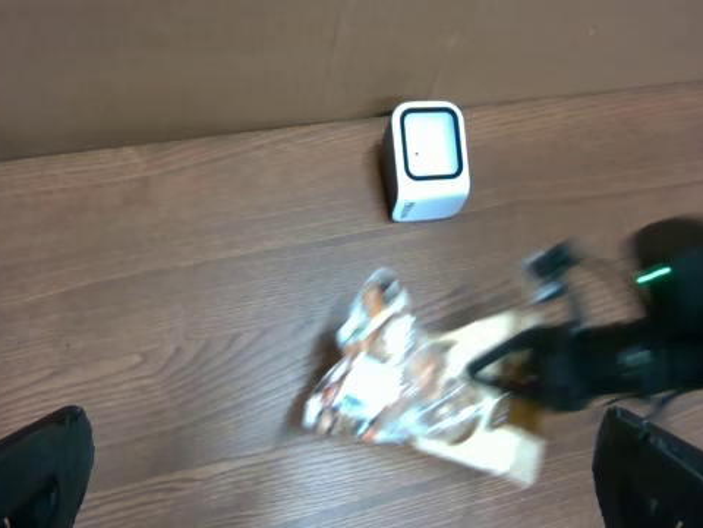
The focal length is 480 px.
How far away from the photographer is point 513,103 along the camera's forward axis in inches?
27.79

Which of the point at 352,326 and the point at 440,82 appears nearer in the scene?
the point at 352,326

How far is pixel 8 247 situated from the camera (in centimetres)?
50.6

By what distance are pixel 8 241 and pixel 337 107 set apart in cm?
41.7

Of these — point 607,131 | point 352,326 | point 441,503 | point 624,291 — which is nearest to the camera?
point 352,326

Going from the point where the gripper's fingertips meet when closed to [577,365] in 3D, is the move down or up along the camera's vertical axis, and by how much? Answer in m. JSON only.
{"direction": "down", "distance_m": 0.046}

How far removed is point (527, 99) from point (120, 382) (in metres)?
0.662

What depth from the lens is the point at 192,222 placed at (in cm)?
55.4

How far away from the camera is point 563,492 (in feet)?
1.708

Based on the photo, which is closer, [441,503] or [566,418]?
[441,503]

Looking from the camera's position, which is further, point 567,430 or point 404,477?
point 567,430

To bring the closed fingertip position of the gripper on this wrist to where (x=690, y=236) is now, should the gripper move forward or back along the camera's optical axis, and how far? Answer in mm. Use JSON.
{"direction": "forward", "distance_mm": 232}

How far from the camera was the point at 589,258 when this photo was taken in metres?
0.634

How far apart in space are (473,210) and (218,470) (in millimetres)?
432

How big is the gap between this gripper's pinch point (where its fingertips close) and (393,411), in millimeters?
351

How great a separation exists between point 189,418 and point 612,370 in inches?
15.31

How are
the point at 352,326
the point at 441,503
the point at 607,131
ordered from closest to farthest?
the point at 352,326 → the point at 441,503 → the point at 607,131

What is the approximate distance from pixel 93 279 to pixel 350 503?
0.363 metres

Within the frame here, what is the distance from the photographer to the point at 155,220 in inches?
21.52

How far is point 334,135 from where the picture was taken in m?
0.631

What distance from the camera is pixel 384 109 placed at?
0.650 meters

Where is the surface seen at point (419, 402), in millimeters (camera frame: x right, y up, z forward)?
(61, -126, 434)

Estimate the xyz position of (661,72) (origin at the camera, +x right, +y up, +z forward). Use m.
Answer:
(0.475, 0.294, 0.738)

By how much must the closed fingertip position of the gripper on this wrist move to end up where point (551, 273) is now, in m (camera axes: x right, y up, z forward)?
(0.182, 0.025, 0.334)

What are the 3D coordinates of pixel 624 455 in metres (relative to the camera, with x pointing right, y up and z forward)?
(0.046, -0.032, 0.081)

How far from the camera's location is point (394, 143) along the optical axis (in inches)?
21.59

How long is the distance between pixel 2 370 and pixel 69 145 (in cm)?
26.4
